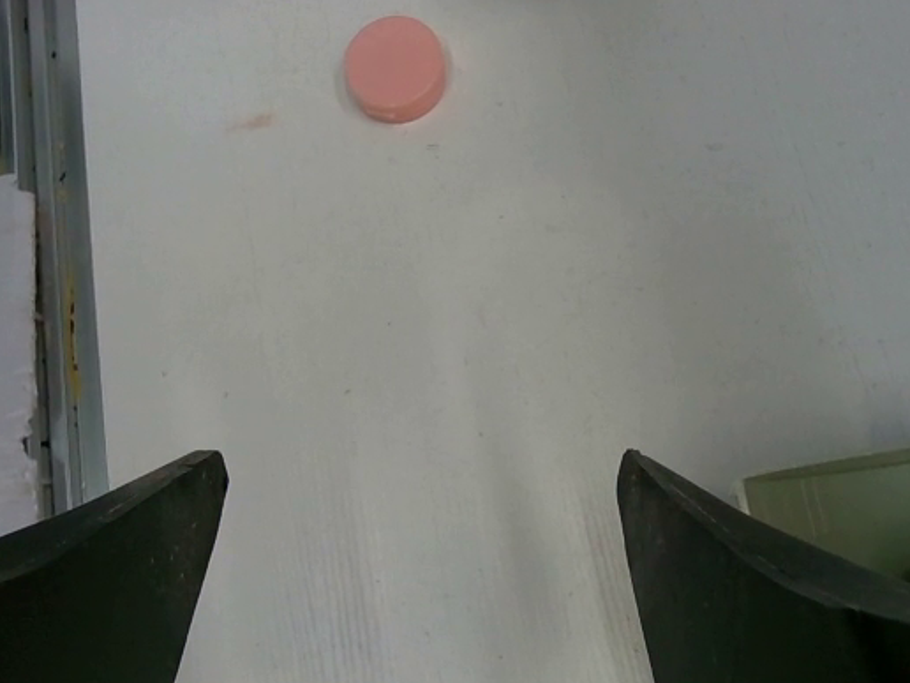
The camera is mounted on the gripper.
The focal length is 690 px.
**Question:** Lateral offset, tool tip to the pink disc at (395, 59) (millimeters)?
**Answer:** Roughly 25 mm left for the pink disc at (395, 59).

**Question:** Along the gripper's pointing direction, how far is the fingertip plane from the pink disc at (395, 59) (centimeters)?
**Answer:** Approx. 30.0 cm.

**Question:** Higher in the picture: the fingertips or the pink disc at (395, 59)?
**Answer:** The pink disc at (395, 59) is higher in the picture.

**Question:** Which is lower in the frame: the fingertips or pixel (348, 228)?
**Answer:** In the frame, the fingertips appear lower than pixel (348, 228).

